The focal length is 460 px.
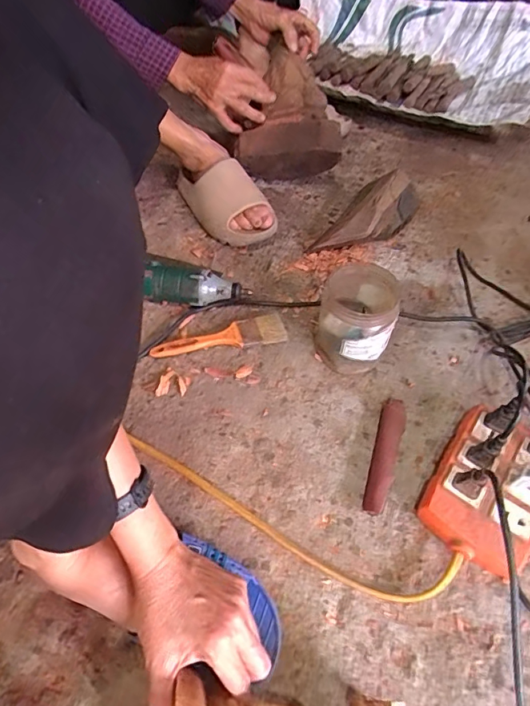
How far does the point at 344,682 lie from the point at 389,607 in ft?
0.255

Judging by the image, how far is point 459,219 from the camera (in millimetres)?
850

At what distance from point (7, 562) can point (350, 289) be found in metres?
0.501

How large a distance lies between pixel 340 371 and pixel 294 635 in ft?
1.018

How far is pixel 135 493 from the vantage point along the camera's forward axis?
0.357m

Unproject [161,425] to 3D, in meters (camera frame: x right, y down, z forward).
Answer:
(-0.124, 0.087, 0.548)

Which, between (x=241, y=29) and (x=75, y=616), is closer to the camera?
(x=75, y=616)

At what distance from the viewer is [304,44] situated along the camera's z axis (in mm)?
834

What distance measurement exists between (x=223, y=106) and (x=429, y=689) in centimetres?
79.3

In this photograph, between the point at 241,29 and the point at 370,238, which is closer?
the point at 370,238

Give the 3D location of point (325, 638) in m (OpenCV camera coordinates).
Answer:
(0.056, 0.267, 0.426)

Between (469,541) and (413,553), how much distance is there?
0.057 meters

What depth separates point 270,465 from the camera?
0.529 meters

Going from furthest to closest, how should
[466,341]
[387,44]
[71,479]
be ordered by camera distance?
[387,44]
[466,341]
[71,479]

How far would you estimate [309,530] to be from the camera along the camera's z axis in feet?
1.596

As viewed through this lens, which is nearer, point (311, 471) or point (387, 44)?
point (311, 471)

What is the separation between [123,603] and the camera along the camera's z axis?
386 mm

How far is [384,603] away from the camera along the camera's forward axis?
0.446 meters

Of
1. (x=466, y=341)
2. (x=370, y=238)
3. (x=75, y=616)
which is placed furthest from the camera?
(x=370, y=238)

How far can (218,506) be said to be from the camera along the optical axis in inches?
19.32

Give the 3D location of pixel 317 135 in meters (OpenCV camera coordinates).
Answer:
(0.089, -0.365, 0.765)

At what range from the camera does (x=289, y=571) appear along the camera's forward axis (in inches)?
18.07

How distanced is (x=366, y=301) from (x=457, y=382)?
0.166 meters
